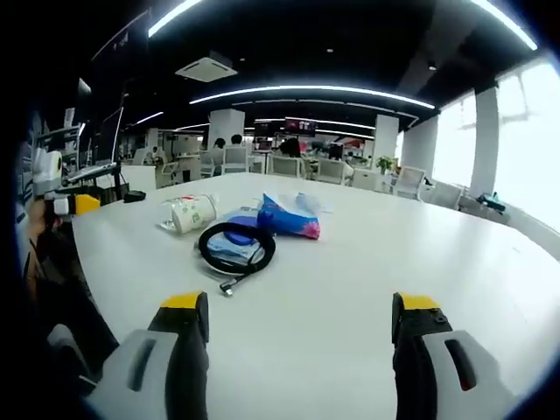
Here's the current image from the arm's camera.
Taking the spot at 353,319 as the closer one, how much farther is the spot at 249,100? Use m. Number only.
3.90

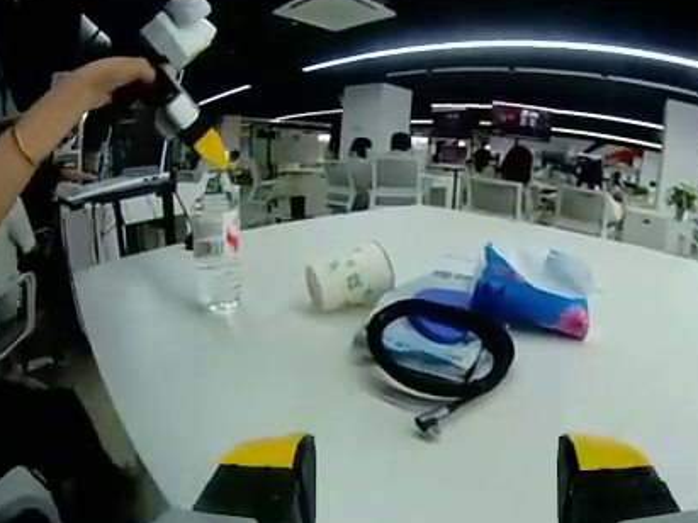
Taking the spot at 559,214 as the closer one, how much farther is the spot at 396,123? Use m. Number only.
2.28

